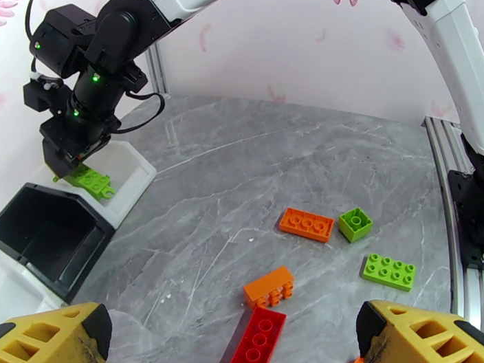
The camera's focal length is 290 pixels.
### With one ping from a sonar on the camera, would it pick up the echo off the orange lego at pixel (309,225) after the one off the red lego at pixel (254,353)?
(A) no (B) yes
B

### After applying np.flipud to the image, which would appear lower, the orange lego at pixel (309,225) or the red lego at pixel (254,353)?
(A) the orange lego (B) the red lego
A

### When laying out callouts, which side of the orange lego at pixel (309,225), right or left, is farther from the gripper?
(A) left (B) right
B

